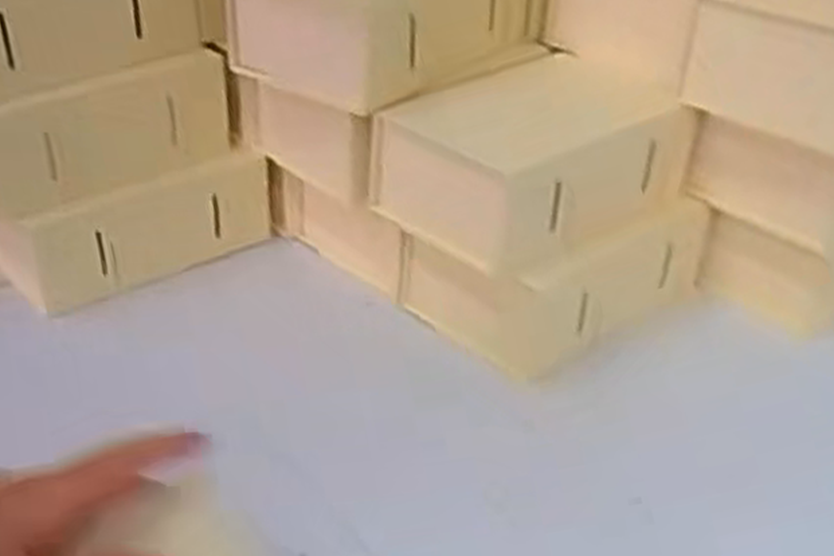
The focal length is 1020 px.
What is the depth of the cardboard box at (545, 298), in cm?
59.9
